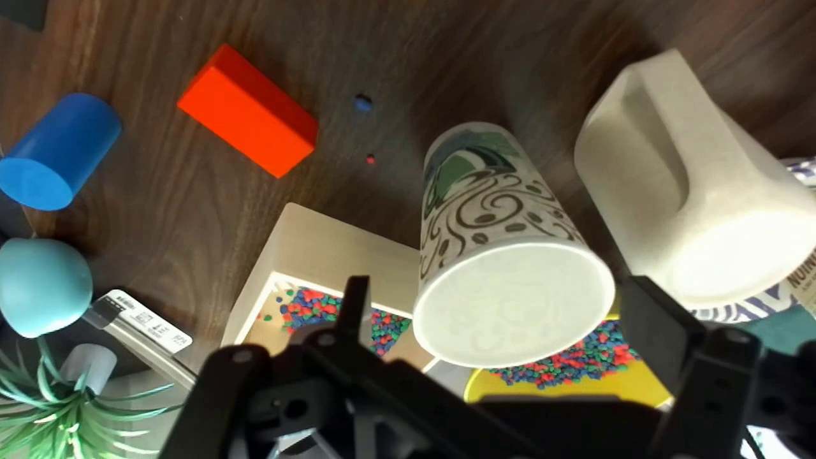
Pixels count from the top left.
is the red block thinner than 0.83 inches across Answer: no
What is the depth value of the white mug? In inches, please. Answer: about 7.6 inches
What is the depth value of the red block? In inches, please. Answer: about 8.7 inches
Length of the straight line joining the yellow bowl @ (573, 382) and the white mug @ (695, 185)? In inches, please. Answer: about 11.0 inches
